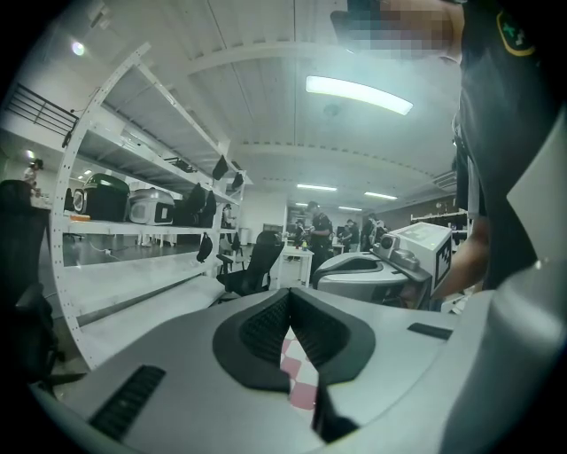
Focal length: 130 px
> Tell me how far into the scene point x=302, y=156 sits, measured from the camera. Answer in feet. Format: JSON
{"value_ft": 9.0}
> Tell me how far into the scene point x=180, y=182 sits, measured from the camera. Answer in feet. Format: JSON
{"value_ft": 3.5}
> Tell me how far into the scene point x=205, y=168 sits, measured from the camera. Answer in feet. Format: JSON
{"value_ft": 5.6}
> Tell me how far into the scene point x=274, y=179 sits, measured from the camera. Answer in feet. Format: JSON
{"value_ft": 14.6}
